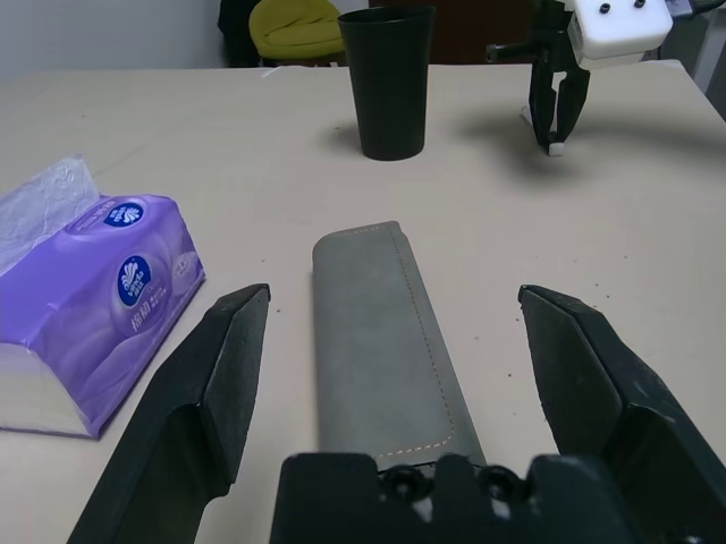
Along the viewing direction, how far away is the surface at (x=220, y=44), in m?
2.252 meters
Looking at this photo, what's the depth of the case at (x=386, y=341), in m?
0.212 meters
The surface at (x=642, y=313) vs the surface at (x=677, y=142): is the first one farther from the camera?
No
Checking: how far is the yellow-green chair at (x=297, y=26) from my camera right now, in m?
1.900 meters
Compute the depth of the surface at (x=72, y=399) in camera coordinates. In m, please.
0.190 meters
